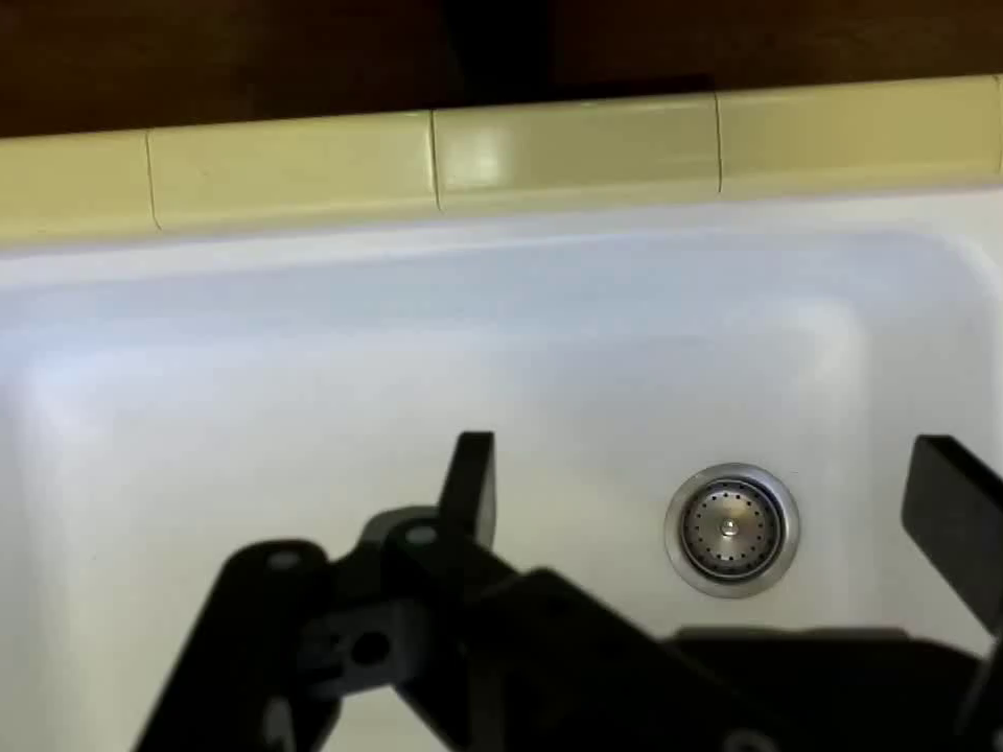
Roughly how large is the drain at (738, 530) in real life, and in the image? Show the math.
True span ≈ 11.0 cm
Opposite edges: (665, 530), (798, 530)
Span in pixels = 798 − 665 = 133 px
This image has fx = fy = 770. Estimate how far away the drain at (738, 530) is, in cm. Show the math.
Distance = focal length × true span ÷ span in pixels = 770 × 11.0 ÷ 133 = 63.7 cm
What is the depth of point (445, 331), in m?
0.609
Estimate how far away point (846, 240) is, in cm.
56.4
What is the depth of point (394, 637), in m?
0.115
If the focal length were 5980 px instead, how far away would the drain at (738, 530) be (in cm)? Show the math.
Distance = focal length × true span ÷ span in pixels = 5980 × 11.0 ÷ 133 = 494.6 cm
